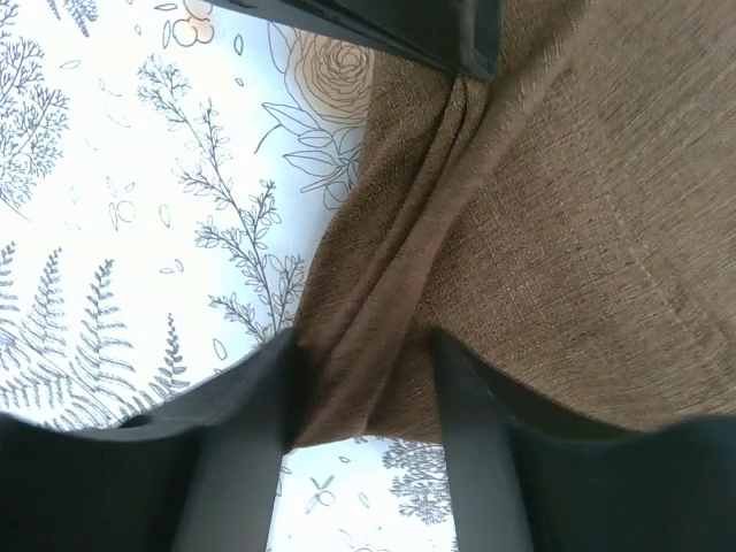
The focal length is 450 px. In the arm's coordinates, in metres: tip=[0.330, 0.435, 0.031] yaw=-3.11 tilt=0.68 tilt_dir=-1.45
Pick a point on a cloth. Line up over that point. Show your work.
Cloth: pixel (543, 213)
Spot straight below the gripper: (364, 339)
Error right in the picture ≈ 0.056 m
Error up in the picture ≈ 0.041 m
Picture right, in the arm's axes = (cos(yaw), sin(yaw)) = (cos(-3.11), sin(-3.11)) = (-1.000, -0.032)
Picture up, in the arm's axes = (-sin(yaw), cos(yaw)) = (0.032, -1.000)
Move = error right * picture right + error up * picture up = 0.056 * (-1.000, -0.032) + 0.041 * (0.032, -1.000) = (-0.055, -0.043) m
New position = tip + move = (0.330, 0.435) + (-0.055, -0.043) = (0.275, 0.392) m
Distance to move = sqrt((-0.055)^2 + (-0.043)^2) = 0.070 m
Lined up to begin with (within 0.02 m)? 0.070 >= 0.02, so no
